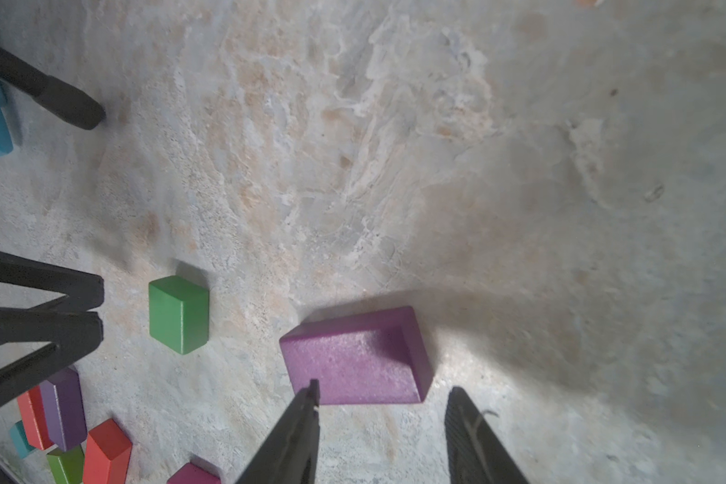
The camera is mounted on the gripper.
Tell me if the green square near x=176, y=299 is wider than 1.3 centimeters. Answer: Yes
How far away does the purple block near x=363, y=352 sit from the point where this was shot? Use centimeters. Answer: I'd estimate 11.4 centimeters.
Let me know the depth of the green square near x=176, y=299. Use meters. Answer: Somewhere near 0.162 meters.
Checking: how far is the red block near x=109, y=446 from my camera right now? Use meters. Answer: Close to 0.233 meters.
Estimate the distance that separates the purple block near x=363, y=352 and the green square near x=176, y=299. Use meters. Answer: Roughly 0.111 meters.
